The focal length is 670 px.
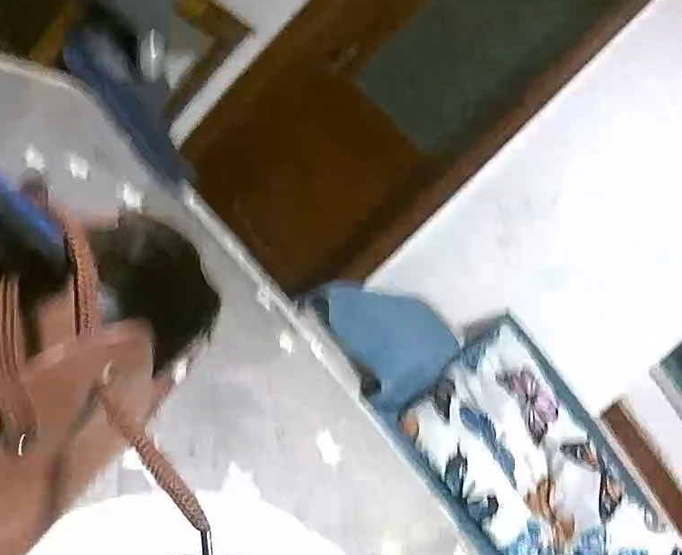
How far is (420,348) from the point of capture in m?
1.409

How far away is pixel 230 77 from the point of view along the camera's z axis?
7.928 ft

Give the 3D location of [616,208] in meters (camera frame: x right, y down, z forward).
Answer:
(0.852, -0.241, 1.940)

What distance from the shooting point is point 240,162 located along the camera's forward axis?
261.0cm

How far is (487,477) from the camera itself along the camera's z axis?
1.568 meters

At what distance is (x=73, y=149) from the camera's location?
1.329 feet

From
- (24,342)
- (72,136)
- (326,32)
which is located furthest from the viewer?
(326,32)

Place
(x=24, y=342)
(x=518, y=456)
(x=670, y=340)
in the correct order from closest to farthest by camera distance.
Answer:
(x=24, y=342)
(x=518, y=456)
(x=670, y=340)

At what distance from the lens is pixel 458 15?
240.8 centimetres

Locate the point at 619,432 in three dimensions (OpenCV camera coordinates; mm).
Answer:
(930, 457, 2027)

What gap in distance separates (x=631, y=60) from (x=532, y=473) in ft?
4.293

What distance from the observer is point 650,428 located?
226.1cm

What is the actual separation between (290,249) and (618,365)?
4.182 ft

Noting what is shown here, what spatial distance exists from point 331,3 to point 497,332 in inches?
51.12

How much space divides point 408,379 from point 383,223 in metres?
1.191

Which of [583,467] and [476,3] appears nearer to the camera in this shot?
[583,467]

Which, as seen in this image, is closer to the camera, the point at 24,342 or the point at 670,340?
the point at 24,342

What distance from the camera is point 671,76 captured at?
6.167 ft

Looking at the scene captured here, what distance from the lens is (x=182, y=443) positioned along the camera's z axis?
26.0 cm

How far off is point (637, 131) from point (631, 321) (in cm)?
58.1

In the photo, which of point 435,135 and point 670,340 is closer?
point 670,340

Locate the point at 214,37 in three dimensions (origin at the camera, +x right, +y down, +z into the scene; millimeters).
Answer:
(-436, -922, 2399)

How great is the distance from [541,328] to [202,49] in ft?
5.141
